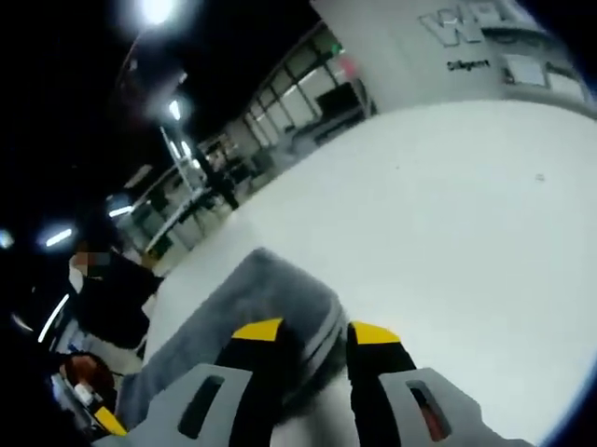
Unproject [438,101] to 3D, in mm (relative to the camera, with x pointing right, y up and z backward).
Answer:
(1498, 1548, -1562)

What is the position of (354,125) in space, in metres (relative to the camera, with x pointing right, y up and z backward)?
(0.545, 1.337, -2.151)

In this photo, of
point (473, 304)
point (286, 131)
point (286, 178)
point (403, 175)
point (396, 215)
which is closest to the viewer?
point (473, 304)

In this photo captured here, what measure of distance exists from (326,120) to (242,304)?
8.012 feet

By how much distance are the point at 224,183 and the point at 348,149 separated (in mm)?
481

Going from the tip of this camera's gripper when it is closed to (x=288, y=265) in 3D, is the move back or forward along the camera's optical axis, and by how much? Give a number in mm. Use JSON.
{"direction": "forward", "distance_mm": 65}

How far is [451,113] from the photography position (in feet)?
1.29

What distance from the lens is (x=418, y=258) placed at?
146 millimetres

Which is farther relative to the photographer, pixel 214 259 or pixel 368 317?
pixel 214 259

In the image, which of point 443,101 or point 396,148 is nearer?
point 396,148

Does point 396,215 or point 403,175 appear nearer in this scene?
point 396,215

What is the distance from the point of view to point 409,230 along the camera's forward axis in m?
0.18

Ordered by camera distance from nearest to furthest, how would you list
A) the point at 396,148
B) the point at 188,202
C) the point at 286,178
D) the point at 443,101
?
the point at 396,148
the point at 188,202
the point at 286,178
the point at 443,101

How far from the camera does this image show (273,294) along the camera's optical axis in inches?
6.42

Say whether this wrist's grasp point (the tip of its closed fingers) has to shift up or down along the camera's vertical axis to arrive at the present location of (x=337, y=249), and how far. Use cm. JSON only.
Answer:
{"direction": "up", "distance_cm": 3.8}

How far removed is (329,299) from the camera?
133mm

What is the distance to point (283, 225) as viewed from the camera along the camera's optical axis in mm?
334

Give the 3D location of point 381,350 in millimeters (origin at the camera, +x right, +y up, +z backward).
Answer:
(33, -54, -75)

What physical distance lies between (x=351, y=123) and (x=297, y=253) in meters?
2.38

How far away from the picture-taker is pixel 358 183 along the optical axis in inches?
12.29

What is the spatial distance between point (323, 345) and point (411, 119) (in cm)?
67.1

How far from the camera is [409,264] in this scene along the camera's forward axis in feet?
0.49

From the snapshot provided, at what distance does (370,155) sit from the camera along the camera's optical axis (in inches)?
15.75

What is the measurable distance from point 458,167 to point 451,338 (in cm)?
22.8

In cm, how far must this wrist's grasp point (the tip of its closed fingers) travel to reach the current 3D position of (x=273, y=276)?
7.5

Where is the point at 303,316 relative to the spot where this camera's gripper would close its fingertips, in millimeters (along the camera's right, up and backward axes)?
(-16, -3, -2)

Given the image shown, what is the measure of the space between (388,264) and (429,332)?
0.07 m
